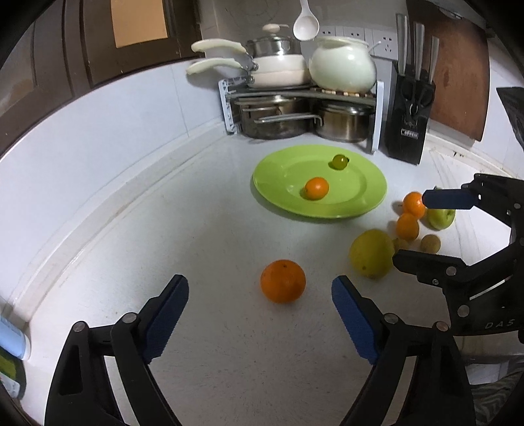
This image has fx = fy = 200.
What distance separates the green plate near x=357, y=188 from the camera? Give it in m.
Its depth is about 0.295 m.

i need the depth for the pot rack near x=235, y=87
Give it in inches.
It's about 18.3 in away.

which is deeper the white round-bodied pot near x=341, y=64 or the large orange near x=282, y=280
The white round-bodied pot is more distant.

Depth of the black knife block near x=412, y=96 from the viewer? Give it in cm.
Roughly 25.4 cm.

